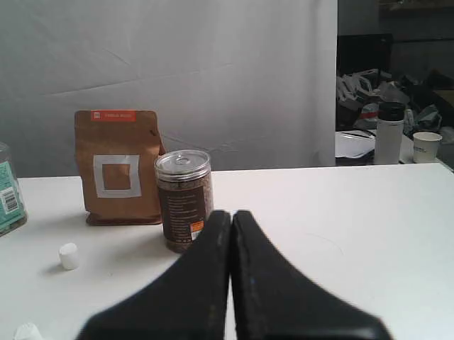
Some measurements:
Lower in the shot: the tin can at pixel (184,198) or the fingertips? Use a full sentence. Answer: The fingertips are lower in the shot.
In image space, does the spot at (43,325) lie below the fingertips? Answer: Yes.
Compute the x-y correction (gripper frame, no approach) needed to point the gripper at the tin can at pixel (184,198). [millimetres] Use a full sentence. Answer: To line the gripper up with the tin can at pixel (184,198) in its own frame, it should move 52 millimetres left and 136 millimetres down.
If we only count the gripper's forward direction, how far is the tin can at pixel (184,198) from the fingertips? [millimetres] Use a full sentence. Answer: For the fingertips to be even with the tin can at pixel (184,198), the arm must advance 303 millimetres.
